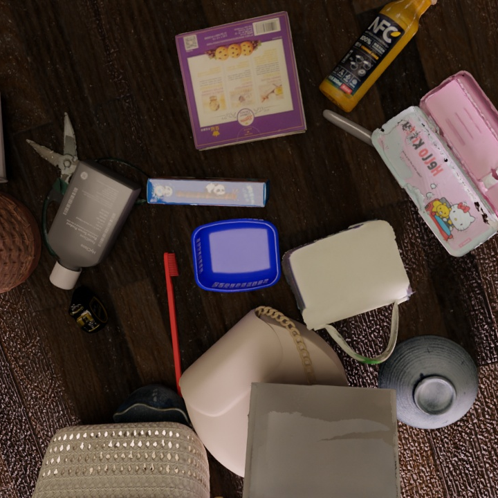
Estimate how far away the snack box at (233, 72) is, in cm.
80.4
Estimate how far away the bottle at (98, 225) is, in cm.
86.8
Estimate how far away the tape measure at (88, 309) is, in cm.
89.1
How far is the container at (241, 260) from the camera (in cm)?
85.6
